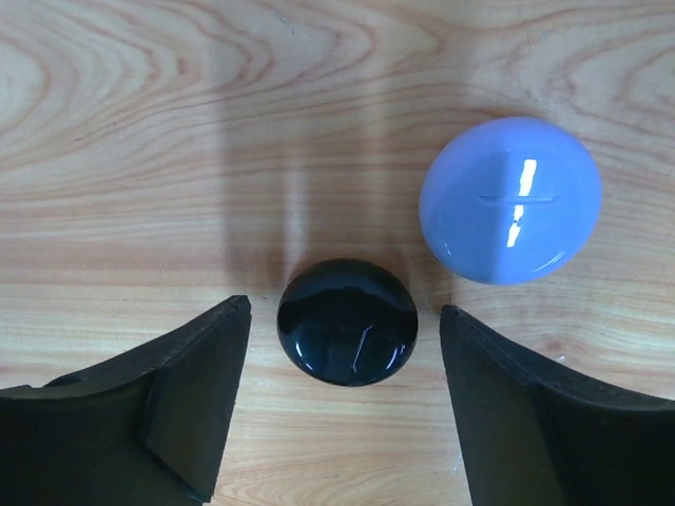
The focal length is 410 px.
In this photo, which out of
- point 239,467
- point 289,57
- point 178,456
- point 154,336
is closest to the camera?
point 178,456

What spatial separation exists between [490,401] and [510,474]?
0.016m

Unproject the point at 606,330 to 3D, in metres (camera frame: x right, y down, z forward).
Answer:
(0.096, 0.027, 0.149)

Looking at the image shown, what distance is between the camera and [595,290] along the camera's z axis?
0.142m

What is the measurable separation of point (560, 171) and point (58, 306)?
194 millimetres

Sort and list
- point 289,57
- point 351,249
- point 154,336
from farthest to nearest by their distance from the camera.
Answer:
point 154,336 → point 351,249 → point 289,57

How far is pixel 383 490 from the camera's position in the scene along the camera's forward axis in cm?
20.9

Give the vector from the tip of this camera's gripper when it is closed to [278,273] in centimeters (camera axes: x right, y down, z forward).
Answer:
(-2.3, -1.2, 0.3)

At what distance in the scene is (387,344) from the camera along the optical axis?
136mm

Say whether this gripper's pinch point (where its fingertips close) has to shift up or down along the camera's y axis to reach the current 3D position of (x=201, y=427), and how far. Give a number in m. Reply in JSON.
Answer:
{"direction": "down", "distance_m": 0.026}

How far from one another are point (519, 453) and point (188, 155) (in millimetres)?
124

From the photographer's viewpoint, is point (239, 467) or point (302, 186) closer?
point (302, 186)

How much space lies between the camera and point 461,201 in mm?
112

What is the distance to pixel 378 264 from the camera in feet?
0.479

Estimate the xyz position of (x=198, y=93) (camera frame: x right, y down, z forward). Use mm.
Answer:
(-44, -50, 125)

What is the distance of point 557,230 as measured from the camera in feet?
0.374

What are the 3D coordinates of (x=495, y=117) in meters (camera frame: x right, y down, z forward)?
(0.044, -0.040, 0.119)

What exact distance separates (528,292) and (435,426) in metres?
0.077

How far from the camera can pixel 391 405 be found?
179 millimetres

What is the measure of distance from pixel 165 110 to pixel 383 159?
0.070 m

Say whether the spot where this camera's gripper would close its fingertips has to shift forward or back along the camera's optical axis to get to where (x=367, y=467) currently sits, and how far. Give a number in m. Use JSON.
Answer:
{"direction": "forward", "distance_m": 0.052}

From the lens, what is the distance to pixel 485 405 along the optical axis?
9.3cm

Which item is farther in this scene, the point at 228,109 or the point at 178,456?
the point at 228,109

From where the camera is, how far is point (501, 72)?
0.113 m

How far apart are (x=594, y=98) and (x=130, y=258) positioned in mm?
164

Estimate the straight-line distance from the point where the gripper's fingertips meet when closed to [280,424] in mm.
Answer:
80
